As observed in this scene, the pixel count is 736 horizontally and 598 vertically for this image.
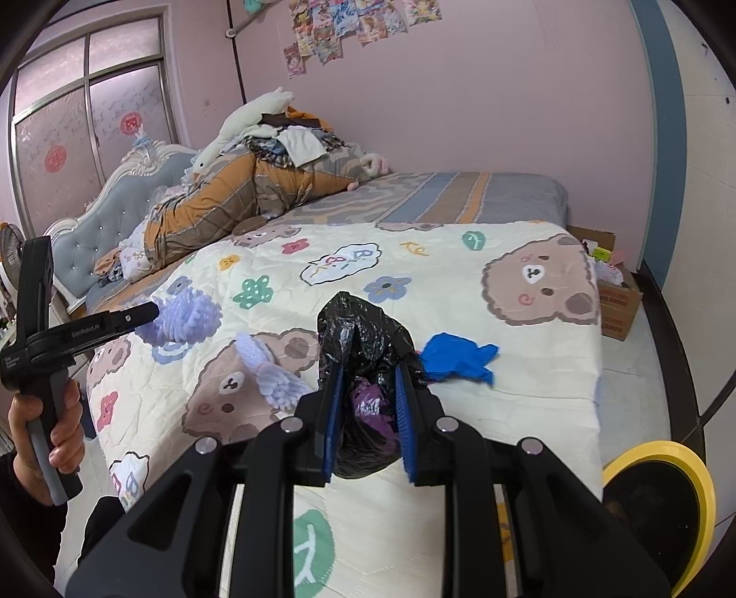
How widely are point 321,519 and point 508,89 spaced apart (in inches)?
68.27

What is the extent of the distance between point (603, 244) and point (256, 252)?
172.5cm

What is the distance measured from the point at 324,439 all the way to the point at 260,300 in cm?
49.9

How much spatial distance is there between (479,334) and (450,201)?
2.649ft

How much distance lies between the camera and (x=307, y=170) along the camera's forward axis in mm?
1271

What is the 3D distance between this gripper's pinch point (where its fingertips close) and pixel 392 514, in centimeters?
15.3

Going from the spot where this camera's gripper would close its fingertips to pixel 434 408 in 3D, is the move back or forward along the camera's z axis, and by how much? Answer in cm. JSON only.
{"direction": "back", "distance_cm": 4.0}

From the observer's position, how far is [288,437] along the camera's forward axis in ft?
0.230

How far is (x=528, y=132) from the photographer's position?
113.5cm

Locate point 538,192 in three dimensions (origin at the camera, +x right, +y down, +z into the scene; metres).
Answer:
(0.709, -0.444, 0.971)

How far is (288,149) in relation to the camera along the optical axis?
1209 mm

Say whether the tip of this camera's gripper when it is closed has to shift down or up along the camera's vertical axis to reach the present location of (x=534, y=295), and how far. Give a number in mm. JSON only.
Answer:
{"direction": "up", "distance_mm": 41}

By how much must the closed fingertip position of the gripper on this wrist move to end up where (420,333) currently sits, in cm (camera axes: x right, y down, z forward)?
(6.7, 1.0, 24.4)

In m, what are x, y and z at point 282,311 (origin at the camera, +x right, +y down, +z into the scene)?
(-0.156, 0.023, 0.488)

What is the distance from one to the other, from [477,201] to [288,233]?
696 mm

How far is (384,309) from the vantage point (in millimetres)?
422

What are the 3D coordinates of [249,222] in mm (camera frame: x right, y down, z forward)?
(-551, -348, 1178)

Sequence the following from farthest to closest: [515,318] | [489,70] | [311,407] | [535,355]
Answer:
[489,70]
[515,318]
[535,355]
[311,407]

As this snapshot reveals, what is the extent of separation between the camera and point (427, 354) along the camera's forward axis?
29.5cm

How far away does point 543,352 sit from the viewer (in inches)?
11.13

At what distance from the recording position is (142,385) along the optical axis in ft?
1.118

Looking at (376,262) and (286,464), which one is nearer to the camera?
(286,464)

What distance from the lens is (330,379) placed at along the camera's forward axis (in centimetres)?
10.1

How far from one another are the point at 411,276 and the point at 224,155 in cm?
122.5

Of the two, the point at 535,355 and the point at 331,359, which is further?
the point at 535,355

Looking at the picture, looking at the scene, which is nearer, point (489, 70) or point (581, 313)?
point (581, 313)

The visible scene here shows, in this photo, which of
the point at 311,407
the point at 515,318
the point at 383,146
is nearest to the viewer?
the point at 311,407
